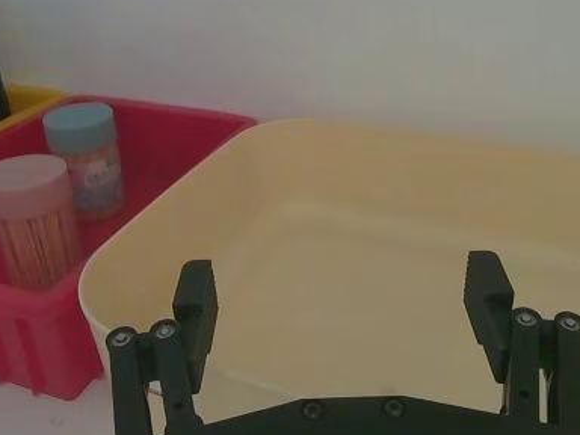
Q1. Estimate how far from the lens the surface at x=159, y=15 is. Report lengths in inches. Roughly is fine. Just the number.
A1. 18

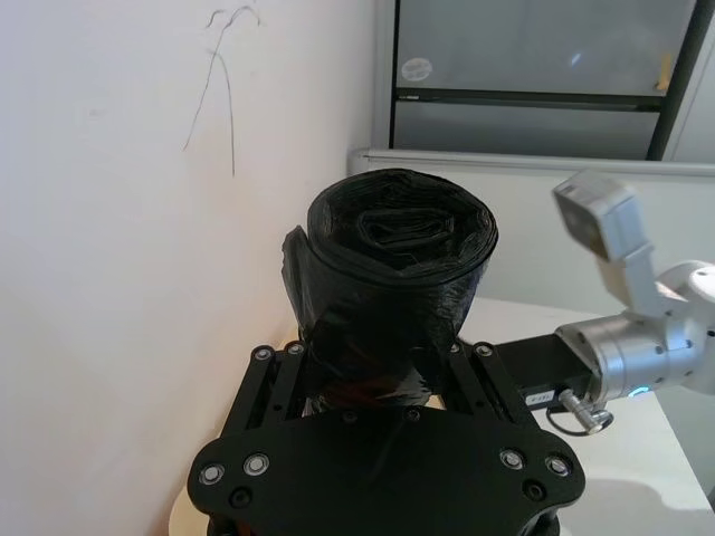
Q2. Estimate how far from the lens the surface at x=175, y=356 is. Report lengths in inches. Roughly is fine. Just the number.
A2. 15

